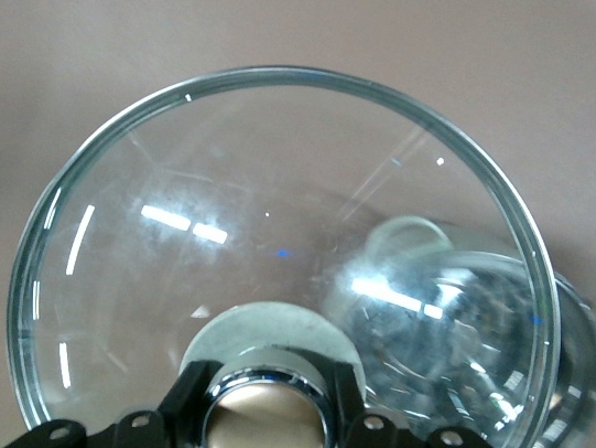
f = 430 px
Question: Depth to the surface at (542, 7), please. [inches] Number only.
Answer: 17

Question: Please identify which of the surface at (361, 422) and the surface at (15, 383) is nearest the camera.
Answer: surface at (361, 422)

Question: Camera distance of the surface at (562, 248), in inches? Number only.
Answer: 19

